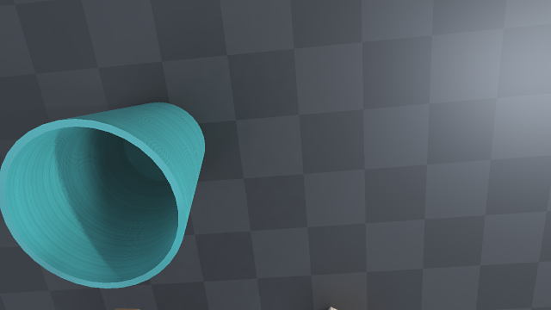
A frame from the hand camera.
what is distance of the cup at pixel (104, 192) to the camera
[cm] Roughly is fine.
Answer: About 21 cm
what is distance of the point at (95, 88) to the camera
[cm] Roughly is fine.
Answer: About 23 cm
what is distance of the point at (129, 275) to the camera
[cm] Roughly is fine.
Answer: About 17 cm
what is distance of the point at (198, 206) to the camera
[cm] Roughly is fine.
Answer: About 26 cm
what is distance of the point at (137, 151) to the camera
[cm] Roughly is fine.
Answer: About 24 cm
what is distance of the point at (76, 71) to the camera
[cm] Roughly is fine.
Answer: About 23 cm
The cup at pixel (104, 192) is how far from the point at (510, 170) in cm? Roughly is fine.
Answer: About 25 cm
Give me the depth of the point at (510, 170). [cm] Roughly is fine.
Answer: About 24 cm
